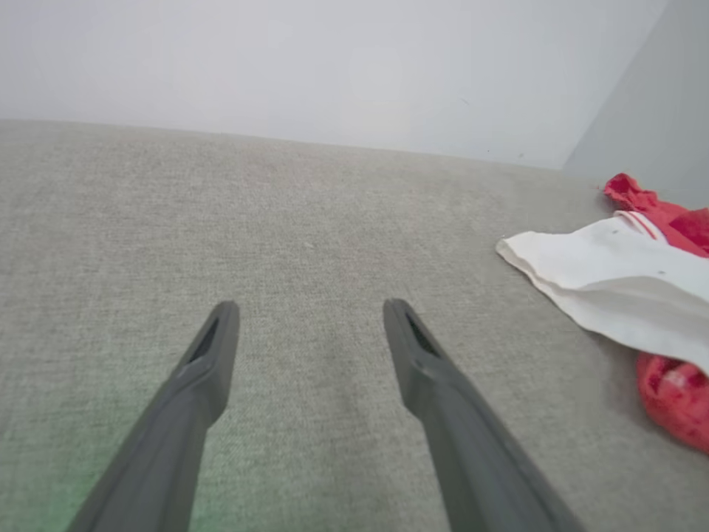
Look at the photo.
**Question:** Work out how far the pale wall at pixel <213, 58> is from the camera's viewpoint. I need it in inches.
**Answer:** It's roughly 13.9 in from the lens.

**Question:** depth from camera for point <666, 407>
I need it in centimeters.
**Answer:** 15.1 cm, roughly.

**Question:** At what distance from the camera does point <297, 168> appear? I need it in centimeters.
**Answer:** Estimated at 24.6 cm.

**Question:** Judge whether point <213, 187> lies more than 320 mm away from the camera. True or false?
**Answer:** False.

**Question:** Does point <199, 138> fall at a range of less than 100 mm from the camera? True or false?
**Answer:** False.

